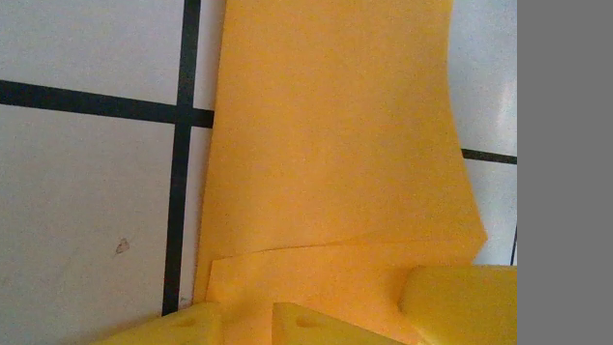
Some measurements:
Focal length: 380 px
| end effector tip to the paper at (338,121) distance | 6.1 cm. |
